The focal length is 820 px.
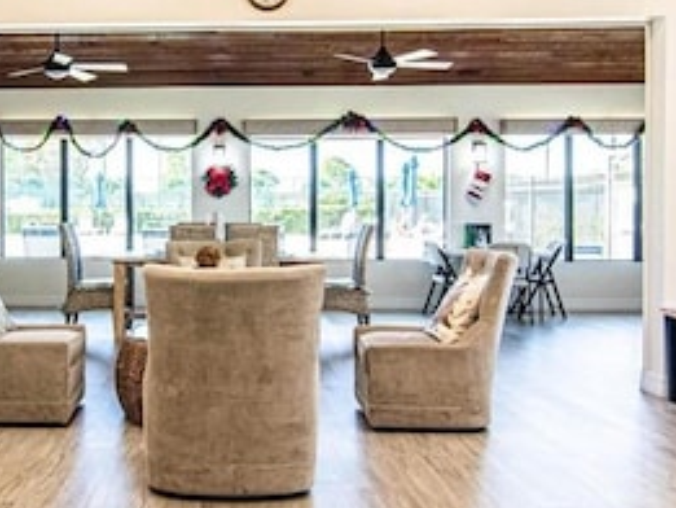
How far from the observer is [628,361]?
683 cm

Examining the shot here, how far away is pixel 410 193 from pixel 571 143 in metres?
1.98

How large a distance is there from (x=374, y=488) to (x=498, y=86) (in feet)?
23.9

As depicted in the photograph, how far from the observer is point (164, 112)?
9497 mm

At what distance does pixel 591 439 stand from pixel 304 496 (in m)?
1.77

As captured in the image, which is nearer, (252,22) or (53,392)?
(53,392)

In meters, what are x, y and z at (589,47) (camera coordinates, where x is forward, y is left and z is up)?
(9.12, -2.56, 2.17)

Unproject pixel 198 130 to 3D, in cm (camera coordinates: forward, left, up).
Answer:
(957, 168, 147)

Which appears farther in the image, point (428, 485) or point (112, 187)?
point (112, 187)

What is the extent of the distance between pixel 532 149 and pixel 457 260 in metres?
1.77

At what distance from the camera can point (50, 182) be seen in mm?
9626

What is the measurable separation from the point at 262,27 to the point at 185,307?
8.46 ft

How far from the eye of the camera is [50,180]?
31.6 ft

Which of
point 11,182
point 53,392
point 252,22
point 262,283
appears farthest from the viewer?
point 11,182

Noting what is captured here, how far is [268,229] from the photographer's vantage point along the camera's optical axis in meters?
7.61

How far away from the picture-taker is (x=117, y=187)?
971cm

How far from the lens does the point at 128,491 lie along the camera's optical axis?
3.29 m

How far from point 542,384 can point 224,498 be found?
3.13 m

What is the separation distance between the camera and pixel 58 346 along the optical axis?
4203 mm

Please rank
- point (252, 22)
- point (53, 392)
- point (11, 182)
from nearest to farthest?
point (53, 392) < point (252, 22) < point (11, 182)

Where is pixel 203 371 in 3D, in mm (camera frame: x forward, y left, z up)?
(3144, 527, -454)

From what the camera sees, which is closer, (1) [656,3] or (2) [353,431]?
(2) [353,431]

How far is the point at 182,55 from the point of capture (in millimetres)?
8603
